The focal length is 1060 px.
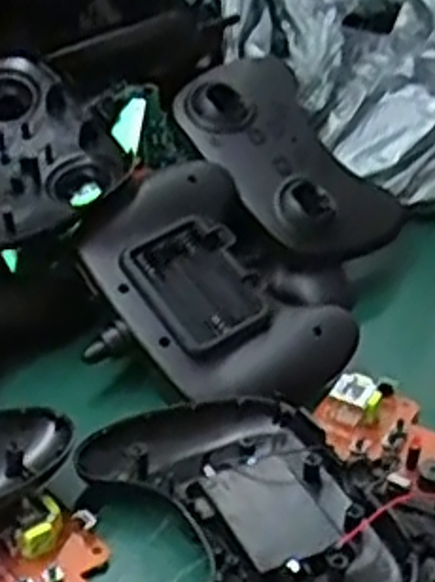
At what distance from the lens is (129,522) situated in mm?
387

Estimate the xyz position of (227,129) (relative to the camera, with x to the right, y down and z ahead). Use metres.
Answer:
(0.005, -0.076, 0.509)

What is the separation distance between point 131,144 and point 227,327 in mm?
108

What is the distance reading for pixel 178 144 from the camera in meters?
0.551

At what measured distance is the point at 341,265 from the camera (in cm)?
51.2

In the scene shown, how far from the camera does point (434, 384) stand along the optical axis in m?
0.487

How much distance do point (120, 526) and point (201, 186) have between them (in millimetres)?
166

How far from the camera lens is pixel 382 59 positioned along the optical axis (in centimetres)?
60.6

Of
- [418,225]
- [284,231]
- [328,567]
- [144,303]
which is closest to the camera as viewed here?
[328,567]

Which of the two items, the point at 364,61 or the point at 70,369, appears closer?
the point at 70,369

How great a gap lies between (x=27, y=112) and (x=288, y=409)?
0.650ft

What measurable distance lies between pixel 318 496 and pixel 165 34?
0.941 ft

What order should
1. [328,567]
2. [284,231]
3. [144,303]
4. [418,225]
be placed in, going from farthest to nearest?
[418,225], [284,231], [144,303], [328,567]

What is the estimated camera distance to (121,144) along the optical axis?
0.502m

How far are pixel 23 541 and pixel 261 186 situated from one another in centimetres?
21.4

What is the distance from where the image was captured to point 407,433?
434mm

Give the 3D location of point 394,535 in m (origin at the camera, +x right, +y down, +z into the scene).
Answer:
(0.062, 0.086, 0.366)

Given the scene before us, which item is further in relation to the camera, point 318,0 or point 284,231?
point 318,0

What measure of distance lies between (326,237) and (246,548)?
0.608ft

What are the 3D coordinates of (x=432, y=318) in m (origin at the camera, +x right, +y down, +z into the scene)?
(0.104, 0.013, 0.513)

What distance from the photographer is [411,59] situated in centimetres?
57.6

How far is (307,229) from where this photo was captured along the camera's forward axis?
0.500 m

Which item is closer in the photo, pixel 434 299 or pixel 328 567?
pixel 328 567
